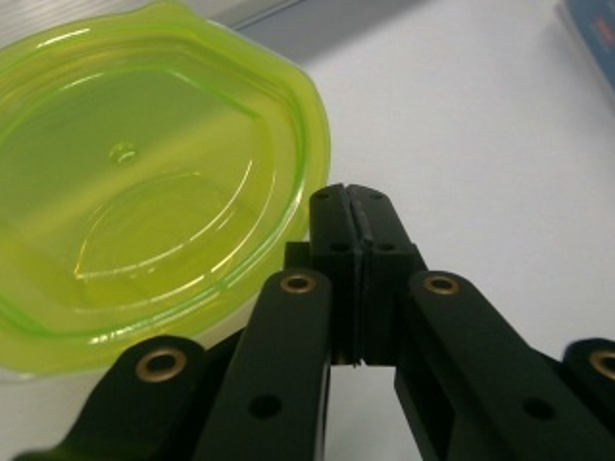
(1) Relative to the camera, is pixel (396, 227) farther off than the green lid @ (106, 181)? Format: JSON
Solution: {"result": false}
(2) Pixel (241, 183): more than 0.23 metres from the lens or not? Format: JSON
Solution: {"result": false}
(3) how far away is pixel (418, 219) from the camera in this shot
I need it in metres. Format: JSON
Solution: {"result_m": 0.173}
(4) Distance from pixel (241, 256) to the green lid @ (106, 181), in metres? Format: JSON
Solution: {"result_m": 0.065}
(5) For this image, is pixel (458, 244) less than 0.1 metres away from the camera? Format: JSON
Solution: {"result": false}
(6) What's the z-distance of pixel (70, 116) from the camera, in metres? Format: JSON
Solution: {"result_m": 0.176}
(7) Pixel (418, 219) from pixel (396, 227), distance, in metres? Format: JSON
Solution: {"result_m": 0.081}
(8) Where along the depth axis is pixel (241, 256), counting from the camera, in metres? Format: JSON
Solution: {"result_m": 0.154}
